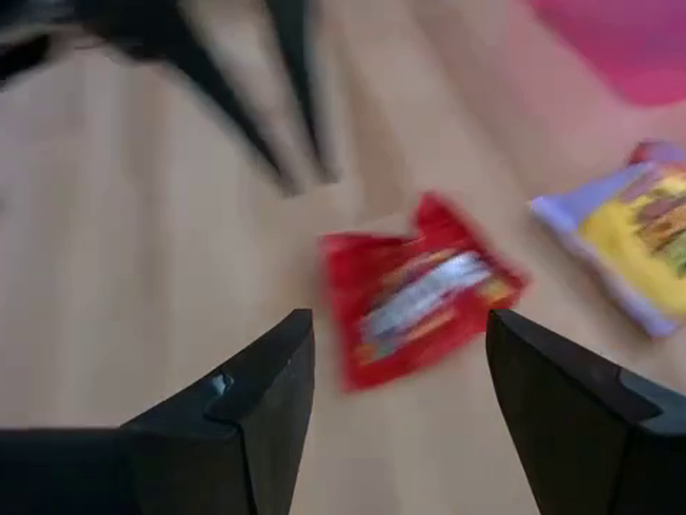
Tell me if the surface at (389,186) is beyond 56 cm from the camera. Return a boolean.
False
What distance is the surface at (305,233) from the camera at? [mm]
I'd estimate 233 mm.
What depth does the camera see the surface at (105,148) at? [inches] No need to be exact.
Roughly 11 in from the viewpoint.
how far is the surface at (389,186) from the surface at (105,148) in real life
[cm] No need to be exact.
approx 18 cm
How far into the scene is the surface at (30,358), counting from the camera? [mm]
Around 210 mm.
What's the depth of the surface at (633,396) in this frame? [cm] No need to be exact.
Roughly 6 cm.
